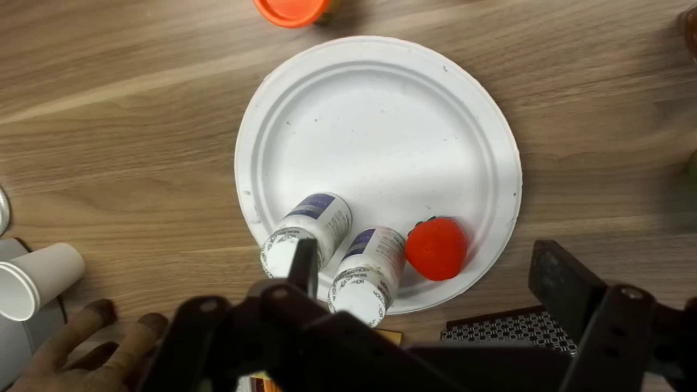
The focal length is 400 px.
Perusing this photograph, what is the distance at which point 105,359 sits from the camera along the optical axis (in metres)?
0.439

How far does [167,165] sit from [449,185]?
25.0 centimetres

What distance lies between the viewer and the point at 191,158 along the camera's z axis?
35.5cm

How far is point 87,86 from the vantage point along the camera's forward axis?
1.175ft

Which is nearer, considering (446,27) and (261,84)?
(446,27)

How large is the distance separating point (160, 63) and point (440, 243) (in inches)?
10.58

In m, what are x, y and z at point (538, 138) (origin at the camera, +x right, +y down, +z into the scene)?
(0.131, -0.042, 0.278)

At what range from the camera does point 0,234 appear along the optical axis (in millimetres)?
443

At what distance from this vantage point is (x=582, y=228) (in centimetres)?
29.0

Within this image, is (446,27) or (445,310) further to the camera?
(445,310)

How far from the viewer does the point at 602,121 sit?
0.867 feet

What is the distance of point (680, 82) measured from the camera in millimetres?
247

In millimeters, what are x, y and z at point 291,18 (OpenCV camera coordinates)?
(-36, -109, 243)

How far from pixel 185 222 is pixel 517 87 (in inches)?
12.04

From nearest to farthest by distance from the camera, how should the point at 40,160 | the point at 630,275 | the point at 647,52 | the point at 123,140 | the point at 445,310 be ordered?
the point at 647,52 → the point at 630,275 → the point at 445,310 → the point at 123,140 → the point at 40,160

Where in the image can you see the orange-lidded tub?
[294,11]

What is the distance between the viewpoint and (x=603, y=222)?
28.5cm
